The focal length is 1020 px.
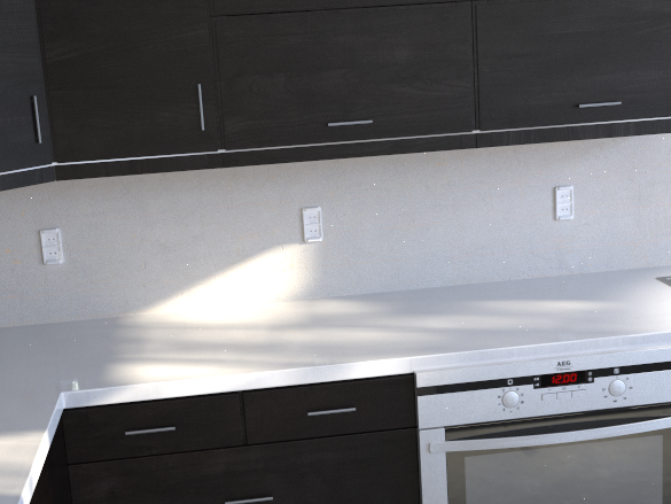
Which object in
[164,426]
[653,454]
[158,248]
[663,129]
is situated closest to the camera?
[164,426]

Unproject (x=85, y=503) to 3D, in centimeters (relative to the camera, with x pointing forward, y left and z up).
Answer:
(260, 64, -64)

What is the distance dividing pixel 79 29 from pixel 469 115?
1.09m

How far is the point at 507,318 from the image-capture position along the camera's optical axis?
2.91 meters

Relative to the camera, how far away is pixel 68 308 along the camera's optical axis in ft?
10.4

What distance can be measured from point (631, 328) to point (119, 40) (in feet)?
5.16

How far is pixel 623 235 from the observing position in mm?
3358

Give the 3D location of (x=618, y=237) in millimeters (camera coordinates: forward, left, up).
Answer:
(3358, -934, 49)

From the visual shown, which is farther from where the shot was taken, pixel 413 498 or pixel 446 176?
pixel 446 176

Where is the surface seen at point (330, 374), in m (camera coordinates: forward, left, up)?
(2.61, 0.01, -0.31)

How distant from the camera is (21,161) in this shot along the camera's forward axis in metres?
2.66

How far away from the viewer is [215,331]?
2968 millimetres

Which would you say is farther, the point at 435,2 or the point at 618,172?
the point at 618,172

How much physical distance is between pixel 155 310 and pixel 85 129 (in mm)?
703

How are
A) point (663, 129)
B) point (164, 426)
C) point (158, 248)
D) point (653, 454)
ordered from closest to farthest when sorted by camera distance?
1. point (164, 426)
2. point (653, 454)
3. point (663, 129)
4. point (158, 248)

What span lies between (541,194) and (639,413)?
0.85 meters

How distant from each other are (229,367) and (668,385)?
3.82ft

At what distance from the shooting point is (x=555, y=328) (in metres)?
2.79

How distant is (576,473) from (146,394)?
116cm

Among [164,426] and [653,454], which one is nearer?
[164,426]

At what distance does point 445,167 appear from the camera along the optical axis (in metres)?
3.23

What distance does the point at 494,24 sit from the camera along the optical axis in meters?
2.82

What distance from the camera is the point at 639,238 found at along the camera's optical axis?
11.1ft
